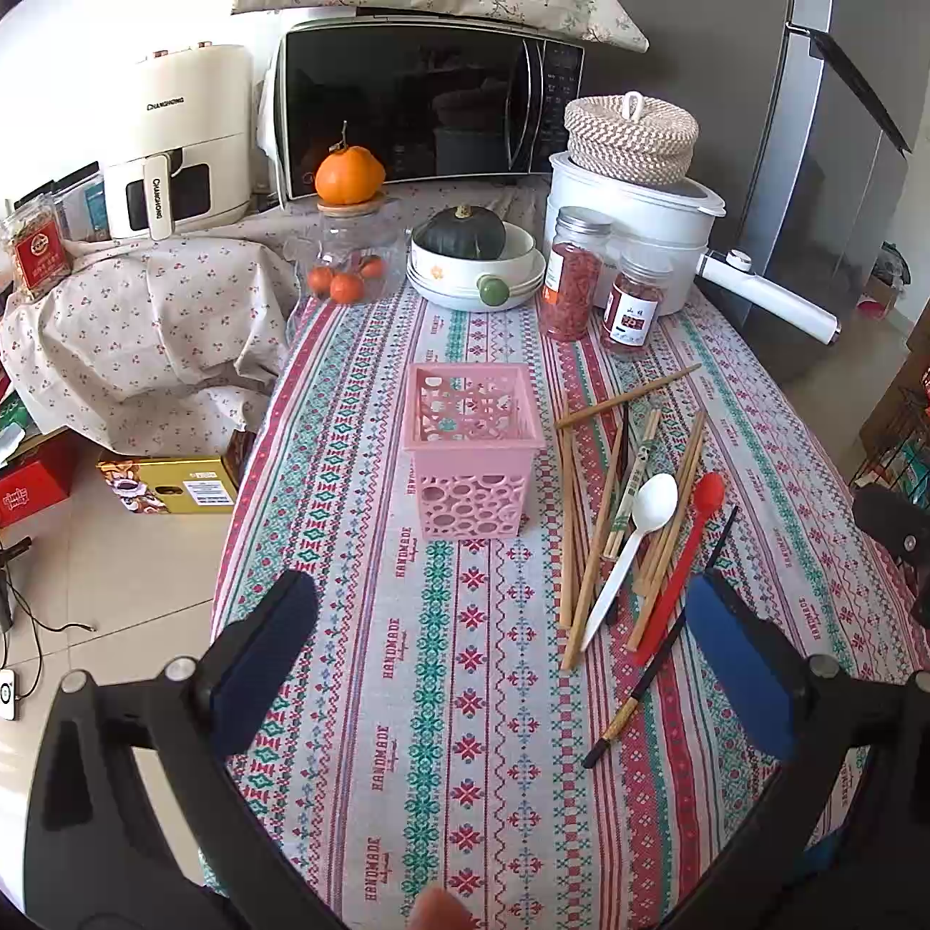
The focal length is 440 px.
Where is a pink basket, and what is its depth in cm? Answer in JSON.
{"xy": [473, 428], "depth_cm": 29.3}
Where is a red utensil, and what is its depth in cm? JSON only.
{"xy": [711, 486], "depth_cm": 34.8}
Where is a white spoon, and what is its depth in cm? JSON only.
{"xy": [655, 501], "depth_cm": 32.9}
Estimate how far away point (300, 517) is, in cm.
30.3
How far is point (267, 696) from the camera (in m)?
0.07
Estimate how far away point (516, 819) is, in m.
0.18
